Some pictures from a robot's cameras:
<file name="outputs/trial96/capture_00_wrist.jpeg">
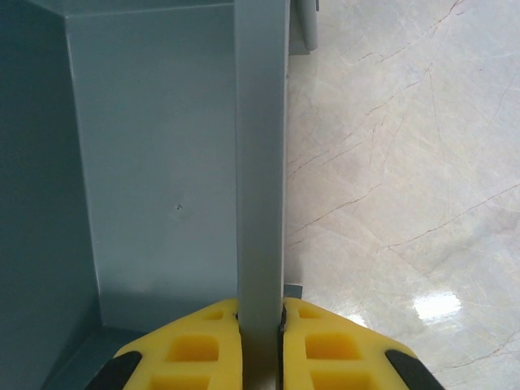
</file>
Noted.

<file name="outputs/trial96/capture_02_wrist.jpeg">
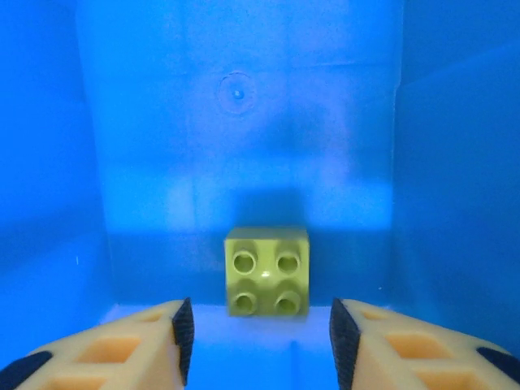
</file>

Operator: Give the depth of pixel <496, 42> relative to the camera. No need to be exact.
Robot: 7 cm
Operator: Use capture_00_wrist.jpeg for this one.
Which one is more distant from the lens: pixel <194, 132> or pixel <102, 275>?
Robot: pixel <102, 275>
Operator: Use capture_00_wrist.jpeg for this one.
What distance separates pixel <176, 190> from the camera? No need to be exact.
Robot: 19 cm
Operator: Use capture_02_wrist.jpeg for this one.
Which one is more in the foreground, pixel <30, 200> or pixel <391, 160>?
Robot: pixel <30, 200>
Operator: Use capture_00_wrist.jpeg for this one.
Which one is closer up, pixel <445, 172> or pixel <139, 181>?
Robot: pixel <445, 172>
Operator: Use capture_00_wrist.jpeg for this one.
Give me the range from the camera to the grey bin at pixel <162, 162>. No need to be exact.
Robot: 19 cm
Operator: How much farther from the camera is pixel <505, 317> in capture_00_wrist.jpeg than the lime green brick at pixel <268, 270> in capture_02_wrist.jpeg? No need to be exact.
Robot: 6 cm
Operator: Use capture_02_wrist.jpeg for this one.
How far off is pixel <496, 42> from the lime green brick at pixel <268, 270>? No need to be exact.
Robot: 9 cm
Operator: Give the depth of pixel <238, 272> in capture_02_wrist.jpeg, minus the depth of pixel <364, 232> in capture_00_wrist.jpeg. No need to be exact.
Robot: -6 cm
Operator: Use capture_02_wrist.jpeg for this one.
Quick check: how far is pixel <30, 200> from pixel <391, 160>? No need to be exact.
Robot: 13 cm
